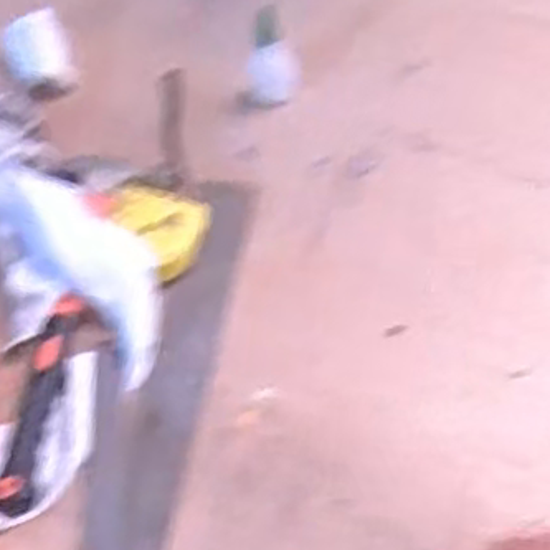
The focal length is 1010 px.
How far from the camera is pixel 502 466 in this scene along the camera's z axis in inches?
24.96

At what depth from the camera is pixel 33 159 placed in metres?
0.749

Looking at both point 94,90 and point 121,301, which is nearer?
point 121,301

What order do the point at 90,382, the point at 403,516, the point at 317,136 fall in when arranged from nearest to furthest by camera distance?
the point at 403,516
the point at 90,382
the point at 317,136

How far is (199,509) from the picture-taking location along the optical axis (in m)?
0.653

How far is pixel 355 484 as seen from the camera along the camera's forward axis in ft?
2.099

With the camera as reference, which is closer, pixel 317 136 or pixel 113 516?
pixel 113 516

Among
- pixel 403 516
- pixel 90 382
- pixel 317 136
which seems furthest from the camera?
pixel 317 136

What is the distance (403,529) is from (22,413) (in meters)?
0.263

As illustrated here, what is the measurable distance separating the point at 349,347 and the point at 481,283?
107 millimetres

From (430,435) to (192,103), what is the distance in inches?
12.87

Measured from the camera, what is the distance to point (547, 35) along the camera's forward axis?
0.799 m

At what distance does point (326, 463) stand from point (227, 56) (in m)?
0.346

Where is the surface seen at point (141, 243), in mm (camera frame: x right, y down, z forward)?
(-91, -21, 706)

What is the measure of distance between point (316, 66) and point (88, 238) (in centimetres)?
23.9

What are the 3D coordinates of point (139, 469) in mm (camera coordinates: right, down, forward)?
(-88, 127, 666)

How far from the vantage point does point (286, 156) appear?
0.774 metres

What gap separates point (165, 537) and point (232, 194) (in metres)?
0.255

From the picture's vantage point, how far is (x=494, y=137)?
0.773 m

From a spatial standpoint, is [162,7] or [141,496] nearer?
[141,496]

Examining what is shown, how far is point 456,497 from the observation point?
0.623 metres

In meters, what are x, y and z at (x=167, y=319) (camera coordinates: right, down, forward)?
(-0.074, 0.031, 0.709)

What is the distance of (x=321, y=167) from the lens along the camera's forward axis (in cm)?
76.7
